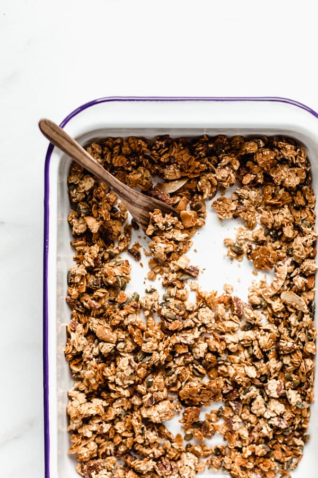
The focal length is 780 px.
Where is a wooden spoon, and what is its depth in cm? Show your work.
Position in the image: (96, 169)
Endpoints: (38, 122), (177, 215)
Size in pixels = √((177 − 38)² + (215 − 122)²) = 167 px
Physical size ≈ 15.2 cm
Distance from the camera = focal length × physical size / size in pixels = 780 × 15.2 / 167 = 71.0 cm
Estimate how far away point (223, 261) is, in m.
0.78
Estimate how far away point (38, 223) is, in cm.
77.8
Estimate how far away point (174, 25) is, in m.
0.78
